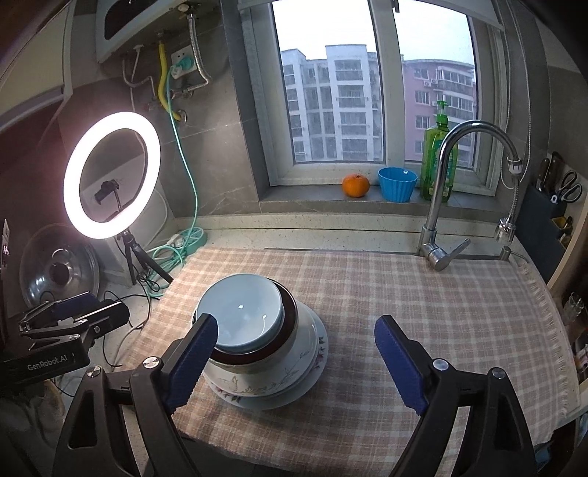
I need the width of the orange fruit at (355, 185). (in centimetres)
7.8
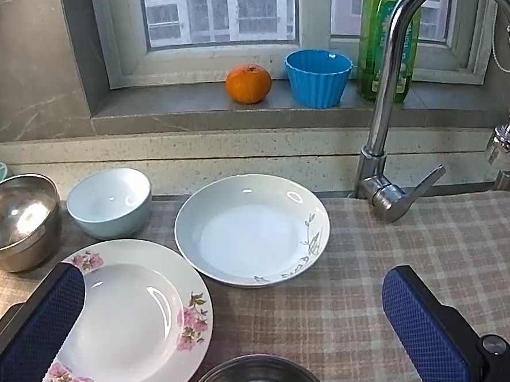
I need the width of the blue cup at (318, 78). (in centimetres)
9.7
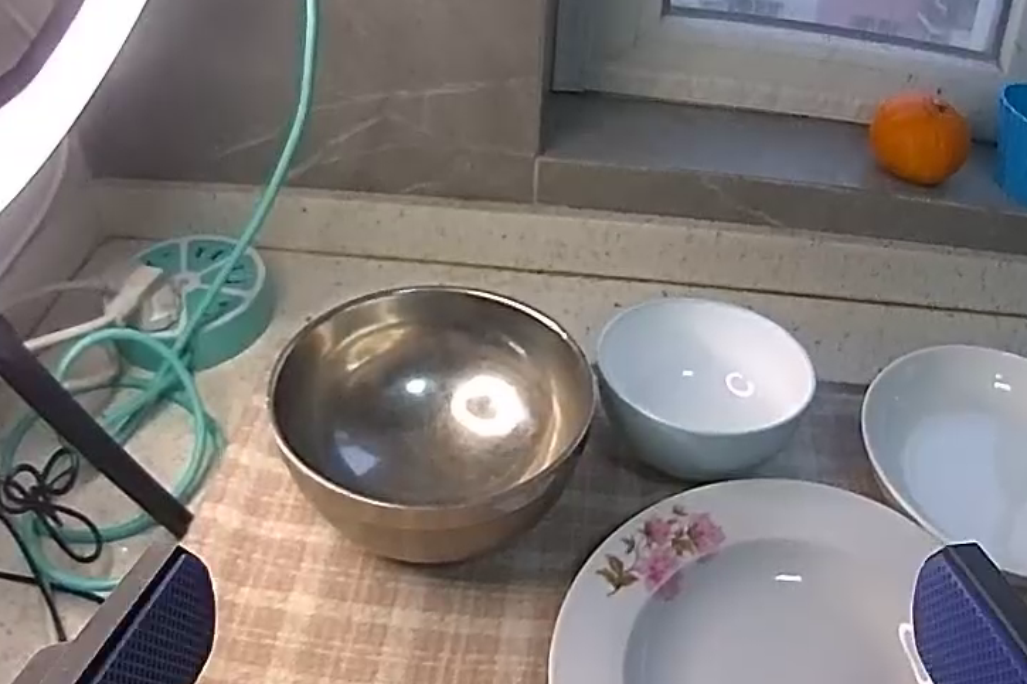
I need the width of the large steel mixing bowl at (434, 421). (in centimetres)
14.2
